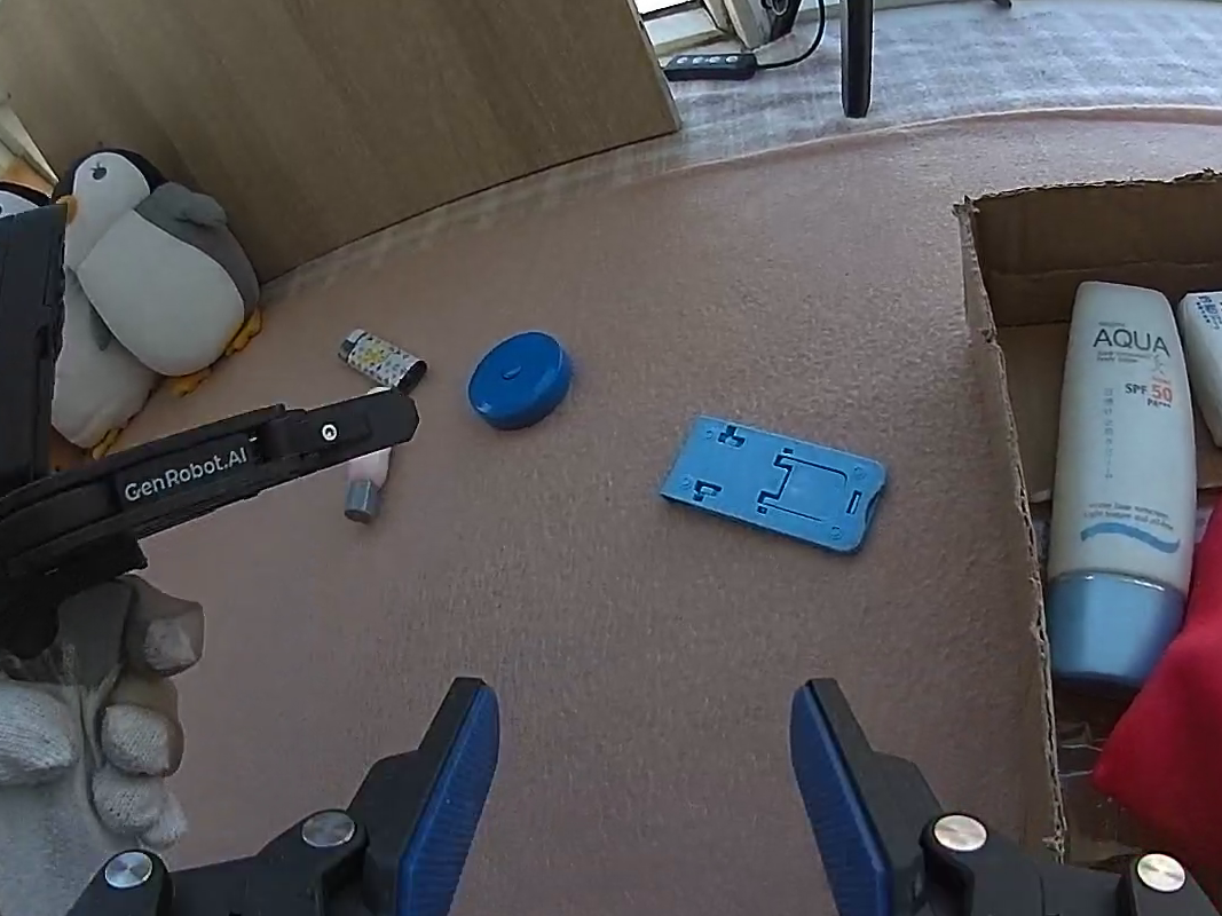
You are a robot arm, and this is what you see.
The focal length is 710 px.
Query: If the blue round lid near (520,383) and the white AQUA sunscreen tube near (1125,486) were slid sideways until both sat on one line of sight from the camera, which would block the view of the other, the white AQUA sunscreen tube or the blue round lid?
Options: the white AQUA sunscreen tube | the blue round lid
Result: the white AQUA sunscreen tube
Query: If the white AQUA sunscreen tube were nudged slightly to the left in the image, would the gap between it and the blue round lid in the photo shrink?
Options: yes | no
Result: yes
Query: To correct an aim that landed on the blue round lid when the white AQUA sunscreen tube was the target, which way in the image should it move, left or right?
Options: right | left
Result: right
Query: Under the convention that brightness falls off with distance from the lens in a depth image, which object shows up more dimly, the blue round lid or the white AQUA sunscreen tube?
Options: the blue round lid | the white AQUA sunscreen tube
Result: the blue round lid
